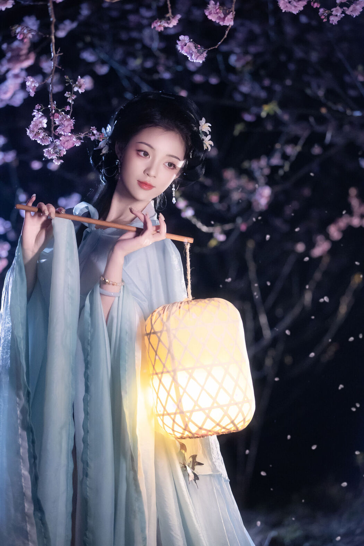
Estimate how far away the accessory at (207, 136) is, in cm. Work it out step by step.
Edges: (204, 117), (208, 150)
Actual size ~ 7.5 cm
Apparent size = sqrt((208 - 204)**2 + (150 - 117)**2) = 33 px
Focal length ~ 1360 px
Distance = focal length * actual size / apparent size = 1360 * 7.5 / 33 = 309.1 cm
